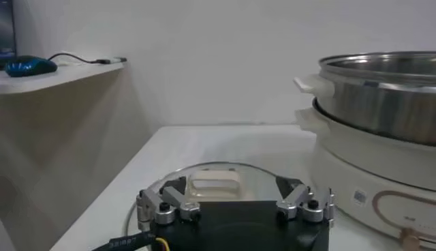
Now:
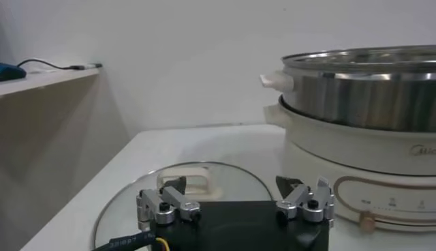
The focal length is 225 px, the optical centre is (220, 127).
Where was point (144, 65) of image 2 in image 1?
[168, 61]
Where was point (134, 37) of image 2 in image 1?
[160, 33]
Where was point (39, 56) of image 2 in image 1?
[68, 50]
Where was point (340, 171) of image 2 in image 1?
[382, 185]
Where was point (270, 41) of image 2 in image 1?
[298, 40]
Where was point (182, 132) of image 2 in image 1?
[204, 130]
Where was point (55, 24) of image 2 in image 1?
[83, 18]
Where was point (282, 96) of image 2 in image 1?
[316, 100]
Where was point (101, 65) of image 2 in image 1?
[125, 60]
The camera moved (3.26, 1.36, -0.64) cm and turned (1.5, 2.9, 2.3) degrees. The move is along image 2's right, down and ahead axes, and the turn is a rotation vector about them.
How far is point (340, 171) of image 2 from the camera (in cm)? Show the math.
Match in image 1: (382, 185)
Lens distortion: small
With the camera's turn undone = (382, 185) rotated by (-1.5, -2.9, -2.3) degrees = (369, 183)
Parallax in x = 369 − 340 = 29 px
Pixels from centre = 369 − 220 = 149 px
Depth = (focal length × move right − pixels from centre × move ahead) / parallax = (225 × 3.26 − 149 × (-0.64)) / 29 = (733.5 − (-95.36)) / 29 = 828.86 / 29 = 28.6 cm
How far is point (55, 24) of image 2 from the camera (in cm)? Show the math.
Match in image 1: (83, 18)
Lens distortion: small
With the camera's turn undone = (83, 18) rotated by (-1.5, -2.9, -2.3) degrees = (64, 28)
Parallax in x = 64 − 55 = 9 px, too small to triangulate
Depth by eye ≈ 64.2 cm
